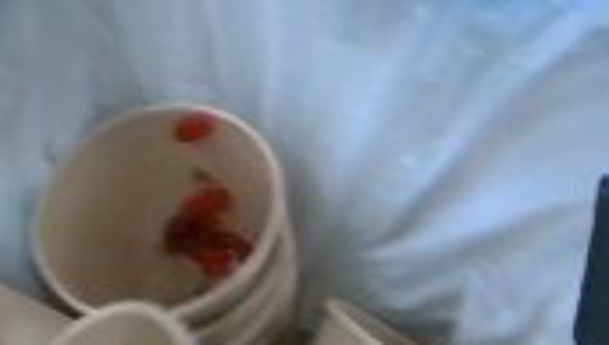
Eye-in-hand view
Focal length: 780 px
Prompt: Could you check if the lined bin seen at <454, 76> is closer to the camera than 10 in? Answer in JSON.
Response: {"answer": true}

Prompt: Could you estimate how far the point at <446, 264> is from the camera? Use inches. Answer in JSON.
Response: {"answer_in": 9.6}

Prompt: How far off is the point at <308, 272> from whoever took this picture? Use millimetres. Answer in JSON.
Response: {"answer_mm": 280}

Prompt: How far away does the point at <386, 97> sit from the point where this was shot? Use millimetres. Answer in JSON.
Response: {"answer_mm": 214}

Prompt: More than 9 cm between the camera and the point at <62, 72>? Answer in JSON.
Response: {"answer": true}

